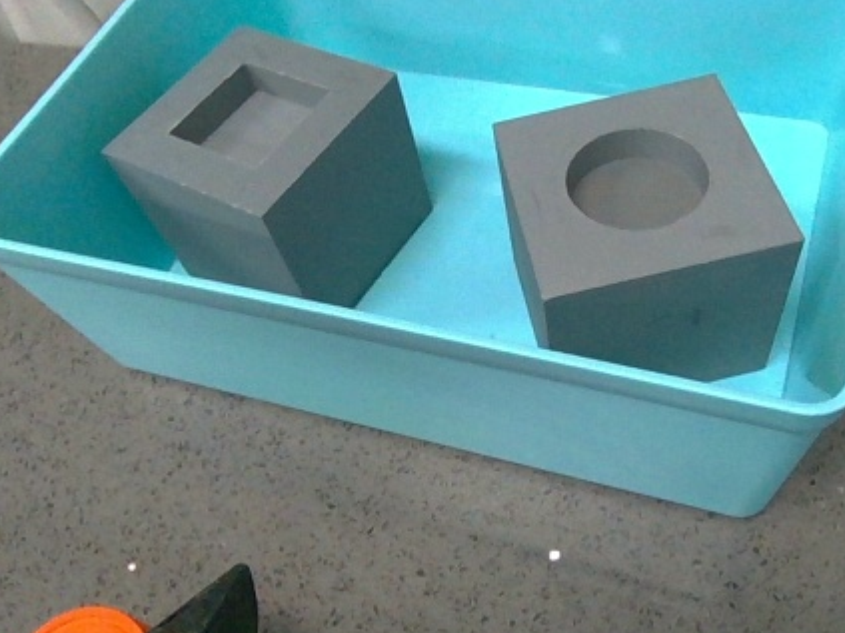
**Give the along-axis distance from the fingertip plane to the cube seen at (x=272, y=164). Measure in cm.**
~24 cm

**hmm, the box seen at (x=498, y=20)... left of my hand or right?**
left

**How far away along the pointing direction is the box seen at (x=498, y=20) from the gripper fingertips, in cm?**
~38 cm

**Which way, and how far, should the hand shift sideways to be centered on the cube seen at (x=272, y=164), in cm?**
left 10 cm

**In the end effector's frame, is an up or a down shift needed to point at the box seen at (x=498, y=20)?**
up

